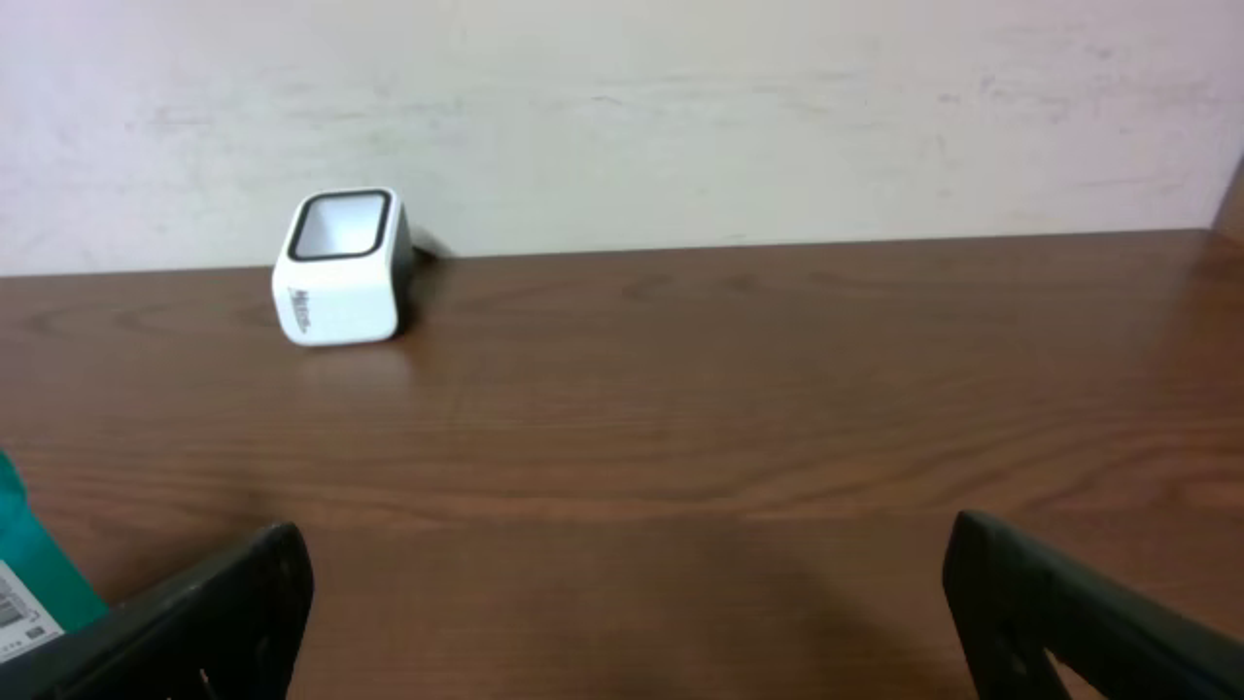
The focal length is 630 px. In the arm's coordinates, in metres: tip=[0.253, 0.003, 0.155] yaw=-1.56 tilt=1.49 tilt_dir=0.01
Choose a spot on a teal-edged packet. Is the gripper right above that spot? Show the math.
Teal-edged packet: pixel (49, 601)
Going straight down, the gripper lands: below the image
Error right in the image: about -0.211 m
Error up in the image: about 0.084 m
Image right, in the arm's axes = (cos(yaw), sin(yaw)) = (cos(-1.56), sin(-1.56)) = (0.011, -1.000)
Image up, in the arm's axes = (-sin(yaw), cos(yaw)) = (1.000, 0.011)
Move = error right * image right + error up * image up = -0.211 * (0.011, -1.000) + 0.084 * (1.000, 0.011) = (0.082, 0.212) m
Goal = tip + move = (0.253, 0.003) + (0.082, 0.212) = (0.335, 0.215) m
Length of the move = sqrt(0.082^2 + 0.212^2) = 0.227 m
Lined up (within 0.02 m)? 0.227 >= 0.02, so no
